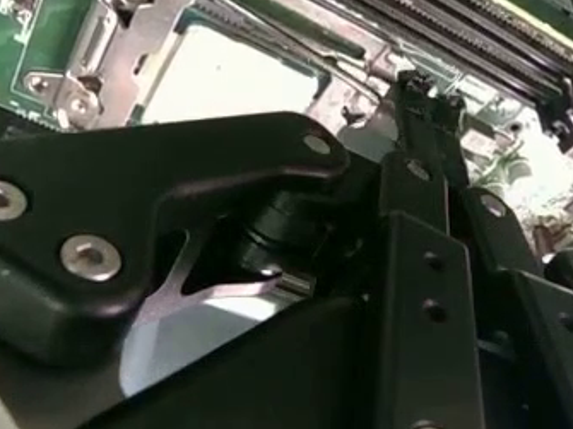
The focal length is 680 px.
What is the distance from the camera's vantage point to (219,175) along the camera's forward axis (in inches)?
3.82

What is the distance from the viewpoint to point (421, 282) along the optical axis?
0.087 metres

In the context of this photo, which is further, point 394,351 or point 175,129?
point 175,129

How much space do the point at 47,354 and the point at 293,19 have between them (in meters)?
0.123

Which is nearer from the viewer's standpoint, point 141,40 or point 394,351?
point 394,351

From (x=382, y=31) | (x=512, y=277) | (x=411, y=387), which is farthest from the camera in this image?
(x=382, y=31)

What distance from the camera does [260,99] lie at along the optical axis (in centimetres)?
18.8

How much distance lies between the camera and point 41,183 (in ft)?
0.269

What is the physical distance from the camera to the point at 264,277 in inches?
4.41

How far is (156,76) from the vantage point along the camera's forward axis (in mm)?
186

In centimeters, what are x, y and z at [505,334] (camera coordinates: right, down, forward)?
(3.1, 1.7, 9.6)

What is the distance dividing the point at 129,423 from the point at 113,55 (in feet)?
0.445

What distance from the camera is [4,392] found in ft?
0.236

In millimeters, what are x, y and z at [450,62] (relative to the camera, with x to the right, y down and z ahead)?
(45, -41, 179)

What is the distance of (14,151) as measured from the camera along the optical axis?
3.33 inches

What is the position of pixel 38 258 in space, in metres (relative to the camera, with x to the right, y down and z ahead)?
(-0.025, 0.004, 0.073)

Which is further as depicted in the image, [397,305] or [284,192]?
[284,192]

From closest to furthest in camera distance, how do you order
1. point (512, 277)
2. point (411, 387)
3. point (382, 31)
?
point (411, 387)
point (512, 277)
point (382, 31)

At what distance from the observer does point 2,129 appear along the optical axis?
0.207m

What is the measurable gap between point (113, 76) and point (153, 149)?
101 mm

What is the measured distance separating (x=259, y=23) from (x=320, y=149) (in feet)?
0.242

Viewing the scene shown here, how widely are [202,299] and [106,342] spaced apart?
0.109 ft

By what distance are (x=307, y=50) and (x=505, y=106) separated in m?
0.061
